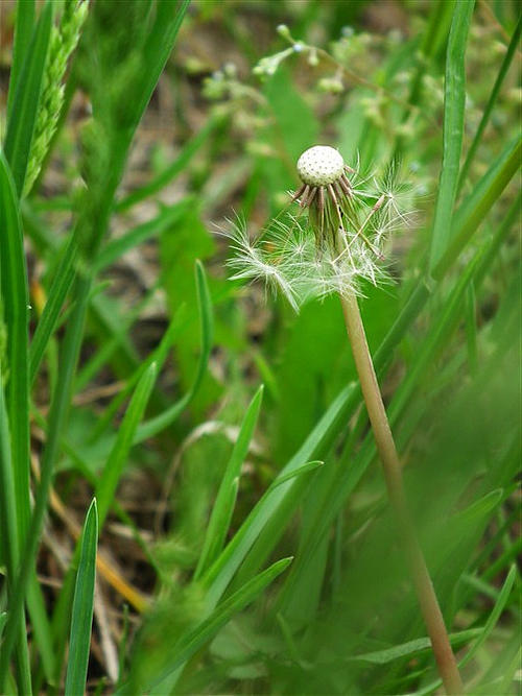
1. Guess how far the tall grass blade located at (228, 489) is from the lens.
12.9 inches.
